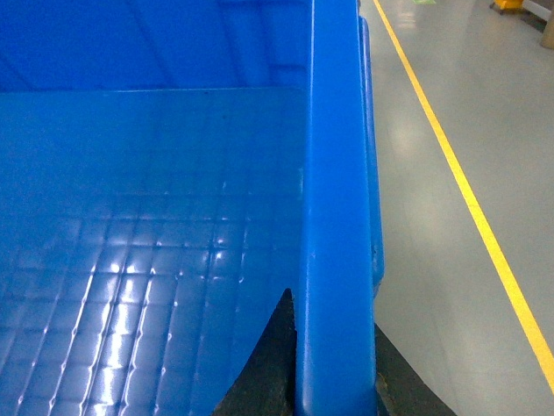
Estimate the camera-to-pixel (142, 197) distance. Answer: 27.9 cm
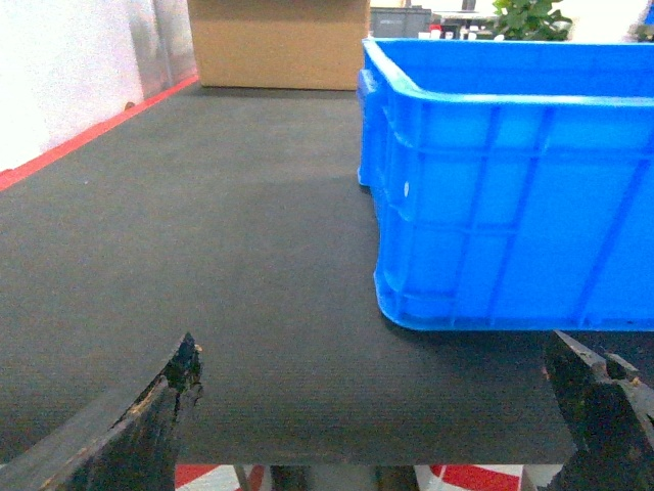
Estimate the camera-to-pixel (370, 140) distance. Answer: 45.6 cm
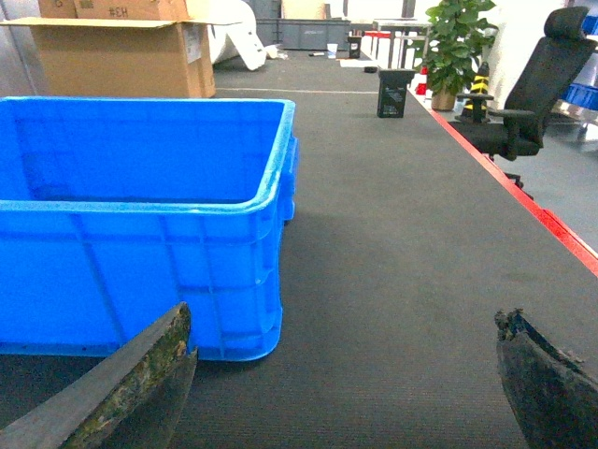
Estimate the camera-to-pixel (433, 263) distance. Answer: 48.1 cm
